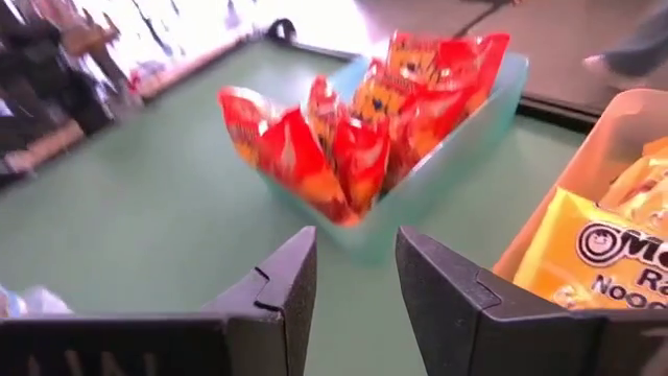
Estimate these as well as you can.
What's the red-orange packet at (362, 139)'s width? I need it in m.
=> It's about 0.044 meters across.
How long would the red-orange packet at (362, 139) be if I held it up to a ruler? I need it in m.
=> My estimate is 0.073 meters.
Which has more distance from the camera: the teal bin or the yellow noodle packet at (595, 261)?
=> The more distant is the teal bin.
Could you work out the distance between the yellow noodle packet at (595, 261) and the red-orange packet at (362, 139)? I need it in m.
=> Roughly 0.185 meters.
